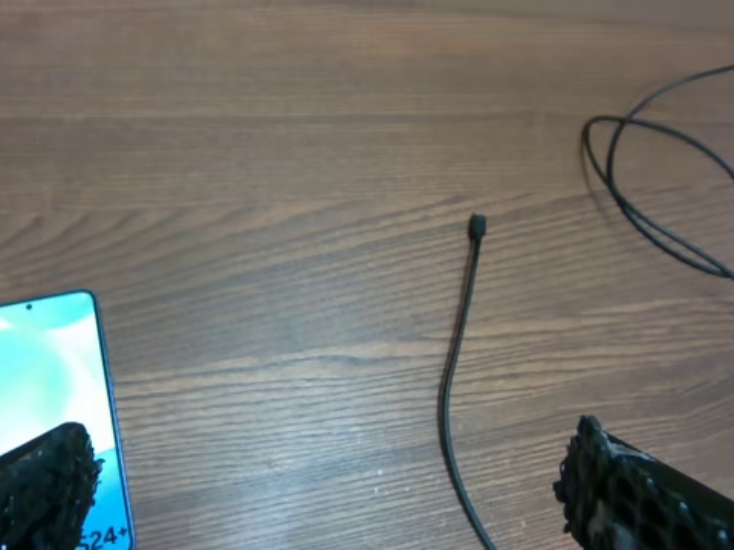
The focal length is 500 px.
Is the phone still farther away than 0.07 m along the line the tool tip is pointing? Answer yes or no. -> Yes.
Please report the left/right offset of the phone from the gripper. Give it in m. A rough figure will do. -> Left 0.17 m.
